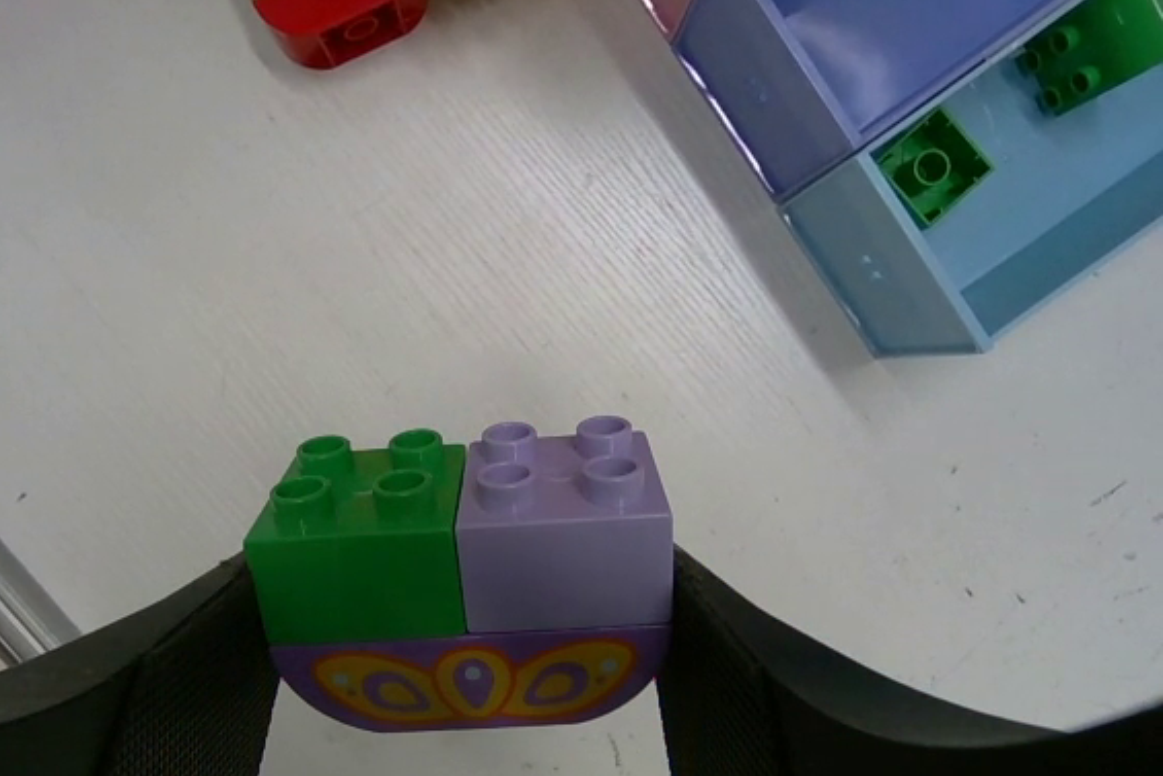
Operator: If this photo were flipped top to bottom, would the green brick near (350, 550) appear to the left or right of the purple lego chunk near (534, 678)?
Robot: left
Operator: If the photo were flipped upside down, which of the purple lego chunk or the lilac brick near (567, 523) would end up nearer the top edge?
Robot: the purple lego chunk
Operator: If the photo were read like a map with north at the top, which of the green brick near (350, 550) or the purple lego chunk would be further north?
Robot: the green brick
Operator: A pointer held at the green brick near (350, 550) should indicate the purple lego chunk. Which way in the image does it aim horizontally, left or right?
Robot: right
